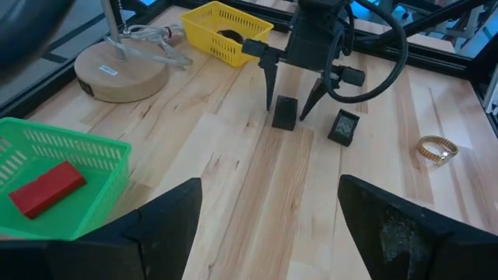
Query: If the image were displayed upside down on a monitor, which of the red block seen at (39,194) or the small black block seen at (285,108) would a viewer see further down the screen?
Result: the small black block
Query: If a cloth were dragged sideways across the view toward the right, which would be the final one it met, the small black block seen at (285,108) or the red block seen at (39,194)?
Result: the small black block
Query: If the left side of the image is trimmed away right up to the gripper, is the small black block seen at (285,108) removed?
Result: no
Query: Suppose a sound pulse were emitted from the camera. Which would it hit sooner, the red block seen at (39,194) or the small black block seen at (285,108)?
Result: the red block
